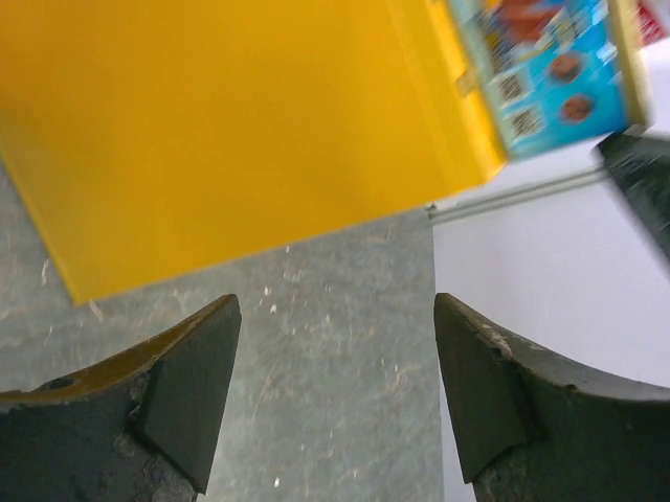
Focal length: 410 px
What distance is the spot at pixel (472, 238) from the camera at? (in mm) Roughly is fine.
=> 989
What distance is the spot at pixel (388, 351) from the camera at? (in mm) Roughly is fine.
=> 733
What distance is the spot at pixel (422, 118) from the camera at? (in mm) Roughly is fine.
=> 149
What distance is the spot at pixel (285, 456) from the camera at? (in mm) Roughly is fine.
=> 491
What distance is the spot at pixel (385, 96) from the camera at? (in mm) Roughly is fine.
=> 153
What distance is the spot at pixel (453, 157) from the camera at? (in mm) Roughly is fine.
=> 148
